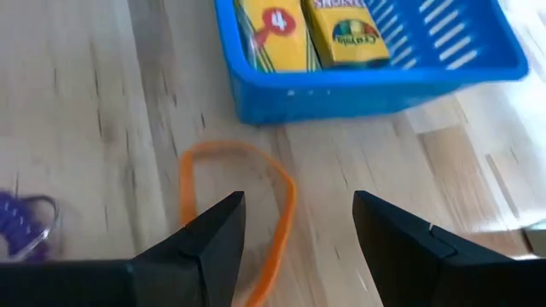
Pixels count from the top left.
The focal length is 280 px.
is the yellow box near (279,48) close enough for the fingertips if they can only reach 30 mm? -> No.
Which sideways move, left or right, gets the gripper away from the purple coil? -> Right.
